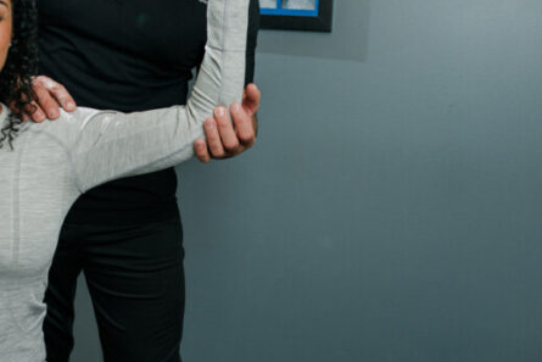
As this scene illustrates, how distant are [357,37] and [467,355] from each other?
0.92 meters

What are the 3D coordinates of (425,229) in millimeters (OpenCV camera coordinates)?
(420, 130, 2258)

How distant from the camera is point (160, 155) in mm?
1291

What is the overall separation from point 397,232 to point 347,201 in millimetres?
158

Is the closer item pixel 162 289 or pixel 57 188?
pixel 57 188

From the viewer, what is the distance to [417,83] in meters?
2.19

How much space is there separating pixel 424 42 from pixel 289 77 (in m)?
0.38

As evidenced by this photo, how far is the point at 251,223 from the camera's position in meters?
2.36

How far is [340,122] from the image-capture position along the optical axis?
2.26m

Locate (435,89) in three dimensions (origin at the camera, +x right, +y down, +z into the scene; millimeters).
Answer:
(437, -245, 2184)

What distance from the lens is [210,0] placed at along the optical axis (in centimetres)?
123

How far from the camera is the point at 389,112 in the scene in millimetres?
2222

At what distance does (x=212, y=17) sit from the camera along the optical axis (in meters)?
1.24

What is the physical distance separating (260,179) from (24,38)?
1.12m

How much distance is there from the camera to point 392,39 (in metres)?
2.18

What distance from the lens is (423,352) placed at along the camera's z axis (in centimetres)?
232

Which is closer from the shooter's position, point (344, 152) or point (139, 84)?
point (139, 84)

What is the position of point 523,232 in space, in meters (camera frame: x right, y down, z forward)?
(0.66, 0.13, 2.21)

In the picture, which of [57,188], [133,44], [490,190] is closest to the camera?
[57,188]

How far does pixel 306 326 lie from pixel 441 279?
405 mm

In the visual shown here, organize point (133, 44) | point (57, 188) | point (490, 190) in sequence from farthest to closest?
point (490, 190) → point (133, 44) → point (57, 188)

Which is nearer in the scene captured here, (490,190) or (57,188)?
(57,188)

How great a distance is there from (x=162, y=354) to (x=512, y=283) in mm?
1071
